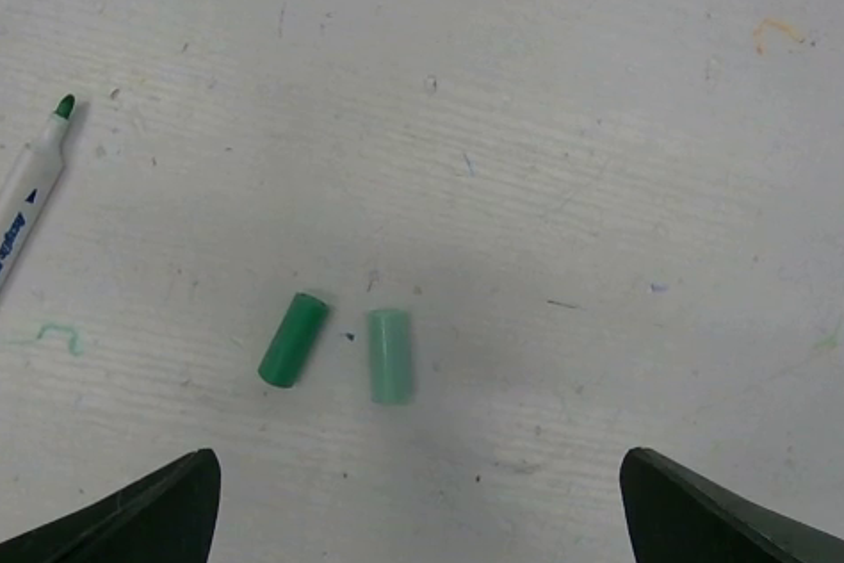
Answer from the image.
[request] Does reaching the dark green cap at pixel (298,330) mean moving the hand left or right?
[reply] left
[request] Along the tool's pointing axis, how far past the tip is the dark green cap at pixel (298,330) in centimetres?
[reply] ~6.8cm
